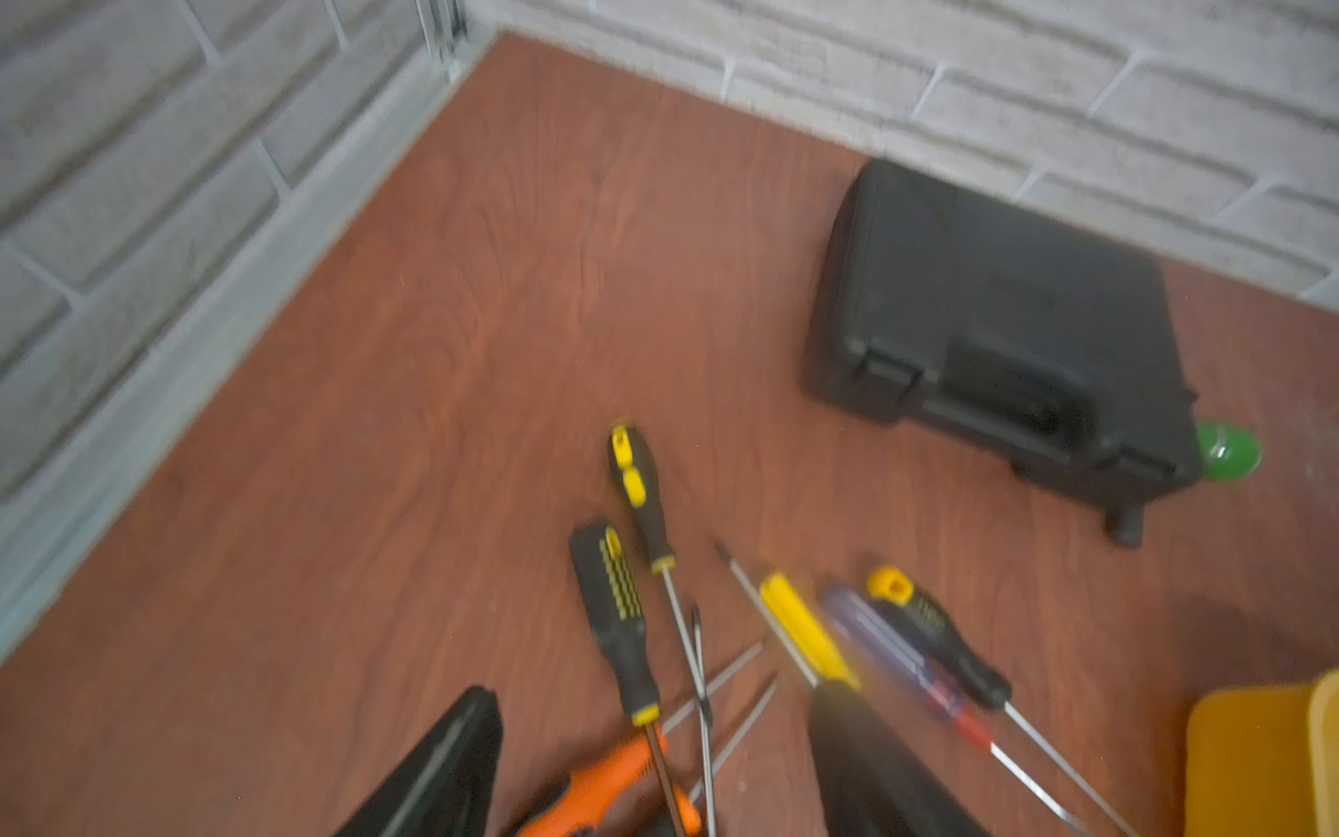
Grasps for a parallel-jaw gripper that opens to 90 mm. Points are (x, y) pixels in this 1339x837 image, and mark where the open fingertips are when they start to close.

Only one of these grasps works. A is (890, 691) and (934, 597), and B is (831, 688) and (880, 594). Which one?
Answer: A

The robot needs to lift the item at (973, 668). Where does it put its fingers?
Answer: [[911, 575], [932, 738]]

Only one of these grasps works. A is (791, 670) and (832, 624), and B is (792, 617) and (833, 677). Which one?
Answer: A

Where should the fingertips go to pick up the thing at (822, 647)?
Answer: [[774, 650], [819, 604]]

